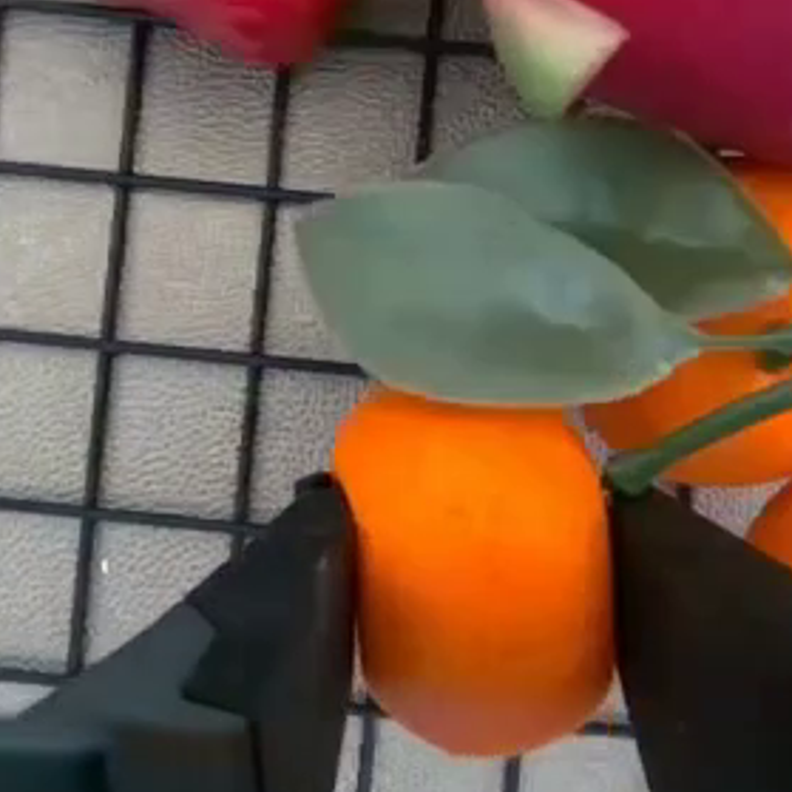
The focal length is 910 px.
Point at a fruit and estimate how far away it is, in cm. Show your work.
Pixel: (484, 572)
Edges: (456, 406), (508, 752)
Apparent span = √((508 − 456)² + (752 − 406)²) = 350 px
Real span ≈ 3.6 cm
Depth = focal length × real span / apparent span = 910 × 3.6 / 350 = 9.4 cm
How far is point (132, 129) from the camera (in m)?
0.157
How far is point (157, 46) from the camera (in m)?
0.158
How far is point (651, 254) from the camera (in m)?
0.100
